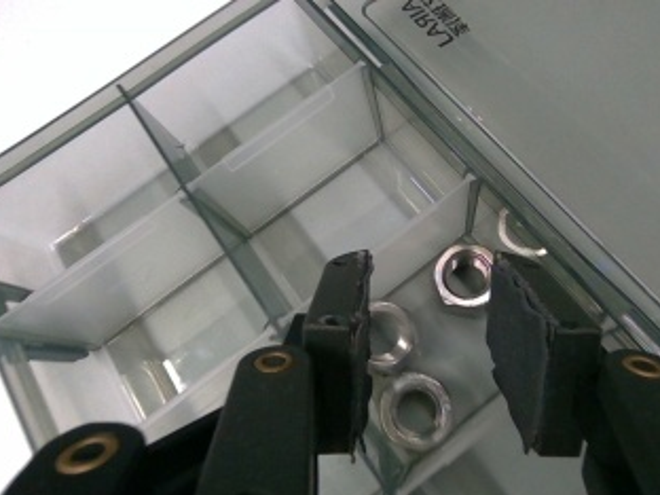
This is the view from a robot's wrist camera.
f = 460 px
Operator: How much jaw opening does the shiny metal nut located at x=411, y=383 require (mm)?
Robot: 22
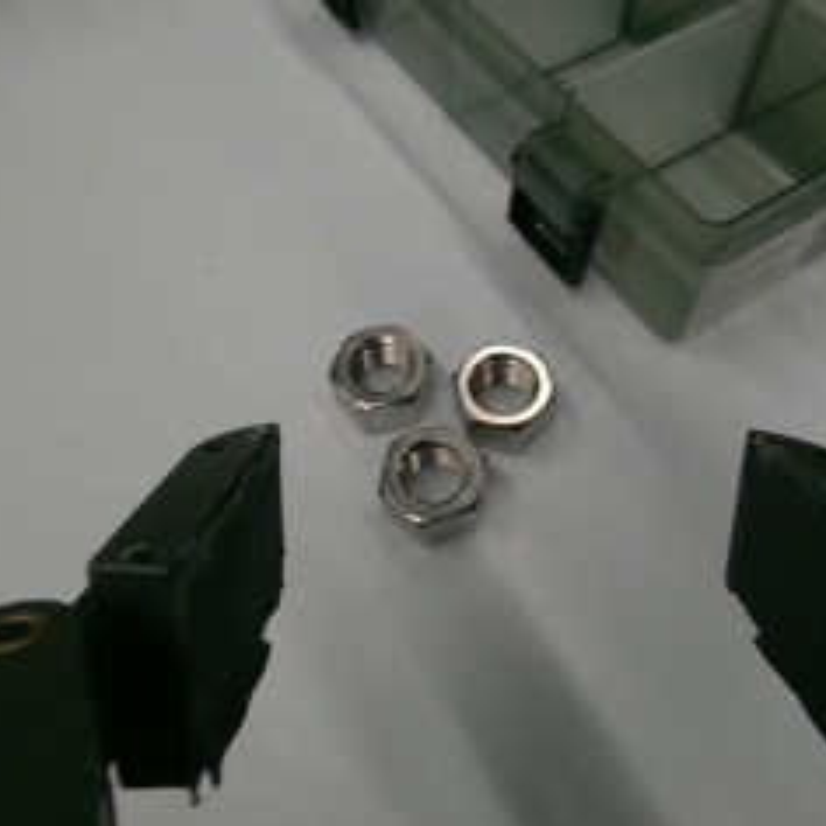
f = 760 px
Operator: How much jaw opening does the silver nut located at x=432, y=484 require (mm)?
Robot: 22
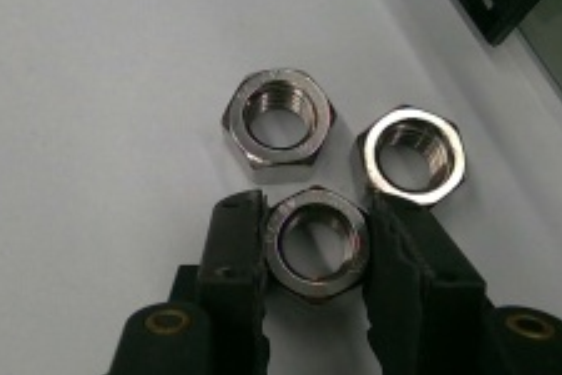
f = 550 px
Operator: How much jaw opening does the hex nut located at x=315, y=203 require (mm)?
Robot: 18
